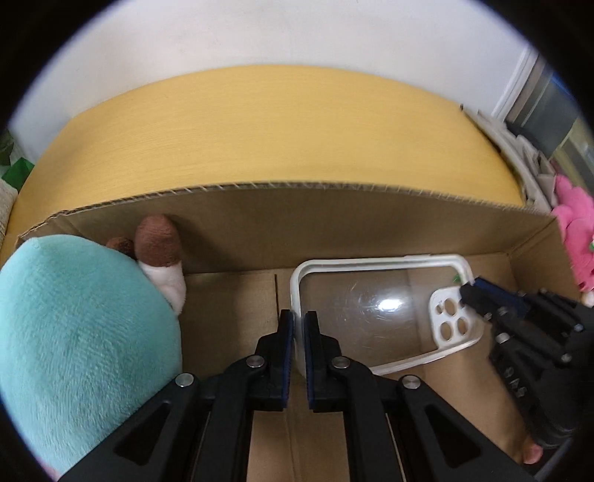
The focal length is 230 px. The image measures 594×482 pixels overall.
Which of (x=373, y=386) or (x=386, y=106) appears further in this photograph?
(x=386, y=106)

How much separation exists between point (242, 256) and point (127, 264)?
0.07 metres

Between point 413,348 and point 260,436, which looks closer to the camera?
point 260,436

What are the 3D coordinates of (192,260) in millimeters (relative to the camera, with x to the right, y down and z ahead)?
(-61, 3, 122)

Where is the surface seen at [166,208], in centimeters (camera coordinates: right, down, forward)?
(-5.4, -1.9, 8.0)

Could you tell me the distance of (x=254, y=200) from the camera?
0.08 m

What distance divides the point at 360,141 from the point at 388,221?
0.17 meters

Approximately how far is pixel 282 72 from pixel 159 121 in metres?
0.24

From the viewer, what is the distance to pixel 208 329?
0.12 meters

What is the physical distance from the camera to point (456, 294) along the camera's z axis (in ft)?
0.48

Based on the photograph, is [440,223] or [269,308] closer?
[440,223]

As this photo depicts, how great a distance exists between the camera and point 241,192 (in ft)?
0.26

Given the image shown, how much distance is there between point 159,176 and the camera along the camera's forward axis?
0.19 metres

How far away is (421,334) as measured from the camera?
0.444ft

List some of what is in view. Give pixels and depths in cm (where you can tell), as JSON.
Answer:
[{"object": "cardboard box", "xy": [297, 219], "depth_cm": 9.9}, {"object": "clear phone case", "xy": [375, 307]}]

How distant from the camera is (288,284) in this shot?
142 millimetres

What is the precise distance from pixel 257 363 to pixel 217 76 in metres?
0.46

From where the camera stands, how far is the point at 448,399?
11.5cm
